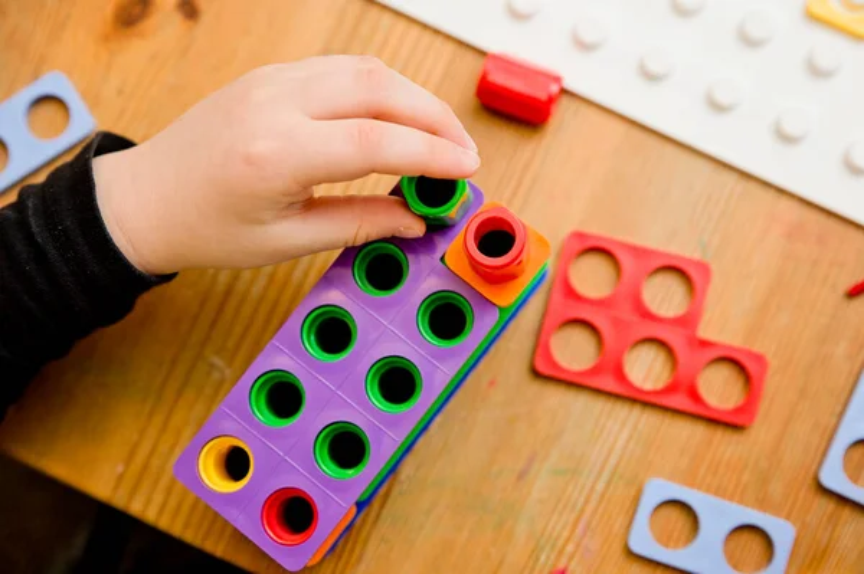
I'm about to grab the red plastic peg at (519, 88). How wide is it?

Approx. 1.4 centimetres

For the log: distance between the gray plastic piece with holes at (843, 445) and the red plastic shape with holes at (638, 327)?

Approx. 6.0 centimetres

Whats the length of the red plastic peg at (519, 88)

Approx. 2.0 centimetres

